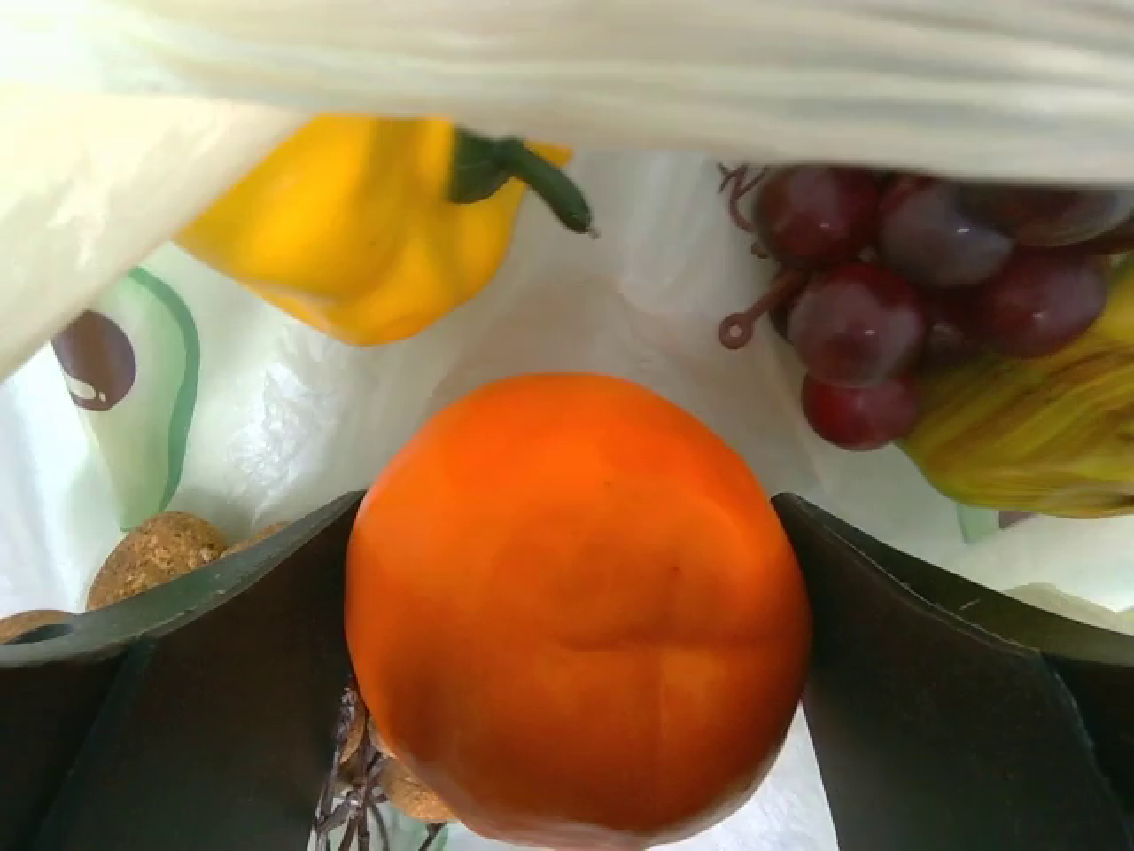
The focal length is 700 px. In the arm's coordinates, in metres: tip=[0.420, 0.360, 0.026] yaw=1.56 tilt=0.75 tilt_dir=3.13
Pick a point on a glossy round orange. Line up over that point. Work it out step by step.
Glossy round orange: pixel (576, 605)
Going straight down, the gripper lands at: (561, 506)
Gap right in the picture ≈ 0.003 m
Gap up in the picture ≈ 0.000 m
Picture right, in the arm's axes = (cos(yaw), sin(yaw)) = (cos(1.56), sin(1.56)) = (0.011, 1.000)
Picture up, in the arm's axes = (-sin(yaw), cos(yaw)) = (-1.000, 0.011)
Move = gap right × picture right + gap up × picture up = 0.003 × (0.011, 1.000) + 0.000 × (-1.000, 0.011) = (0.000, 0.003) m
New position = tip + move = (0.420, 0.360) + (0.000, 0.003) = (0.420, 0.363) m
Length of the move = √(0.000² + 0.003²) = 0.003 m
Lined up before moving (within 0.02 m)? 0.003 < 0.02, so yes
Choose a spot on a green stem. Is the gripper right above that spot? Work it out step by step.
Green stem: pixel (514, 160)
Going straight down, the gripper lands at: (561, 506)
Gap right in the picture ≈ -0.007 m
Gap up in the picture ≈ 0.065 m
Picture right, in the arm's axes = (cos(yaw), sin(yaw)) = (cos(1.56), sin(1.56)) = (0.011, 1.000)
Picture up, in the arm's axes = (-sin(yaw), cos(yaw)) = (-1.000, 0.011)
Move = gap right × picture right + gap up × picture up = -0.007 × (0.011, 1.000) + 0.065 × (-1.000, 0.011) = (-0.065, -0.006) m
New position = tip + move = (0.420, 0.360) + (-0.065, -0.006) = (0.355, 0.354) m
Length of the move = √((-0.065)² + (-0.006)²) = 0.065 m
Lined up (within 0.02 m)? 0.065 ≥ 0.02, so no
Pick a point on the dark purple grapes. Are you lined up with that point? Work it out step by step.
Dark purple grapes: pixel (904, 266)
Going straight down, the gripper lands at: (561, 506)
Gap right in the picture ≈ 0.054 m
Gap up in the picture ≈ 0.048 m
Picture right, in the arm's axes = (cos(yaw), sin(yaw)) = (cos(1.56), sin(1.56)) = (0.011, 1.000)
Picture up, in the arm's axes = (-sin(yaw), cos(yaw)) = (-1.000, 0.011)
Move = gap right × picture right + gap up × picture up = 0.054 × (0.011, 1.000) + 0.048 × (-1.000, 0.011) = (-0.047, 0.055) m
New position = tip + move = (0.420, 0.360) + (-0.047, 0.055) = (0.373, 0.415) m
Length of the move = √((-0.047)² + 0.055²) = 0.072 m
Lined up (within 0.02 m)? 0.072 ≥ 0.02, so no
